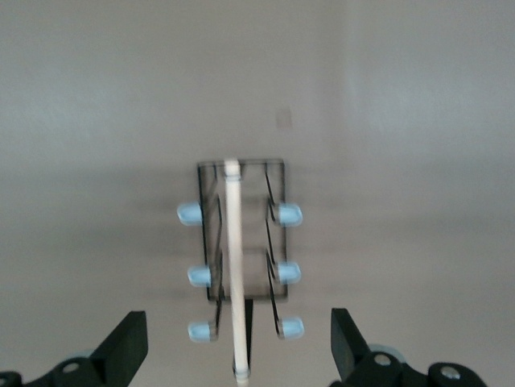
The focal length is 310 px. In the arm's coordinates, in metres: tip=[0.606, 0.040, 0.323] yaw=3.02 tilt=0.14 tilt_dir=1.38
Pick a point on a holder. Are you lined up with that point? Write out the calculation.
Holder: at (239, 250)
Going straight down, the gripper lands at: (255, 190)
Offset right in the picture ≈ -0.012 m
Offset up in the picture ≈ -0.025 m
Picture right, in the arm's axes = (cos(yaw), sin(yaw)) = (cos(3.02), sin(3.02)) = (-0.993, 0.121)
Picture up, in the arm's axes = (-sin(yaw), cos(yaw)) = (-0.121, -0.993)
Move = offset right × picture right + offset up × picture up = -0.012 × (-0.993, 0.121) + (-0.025) × (-0.121, -0.993) = (0.015, 0.023) m
Goal = tip + move = (0.606, 0.040) + (0.015, 0.023) = (0.621, 0.063) m
Length of the move = √(0.015² + 0.023²) = 0.027 m
Lined up (within 0.02 m)? 0.027 ≥ 0.02, so no
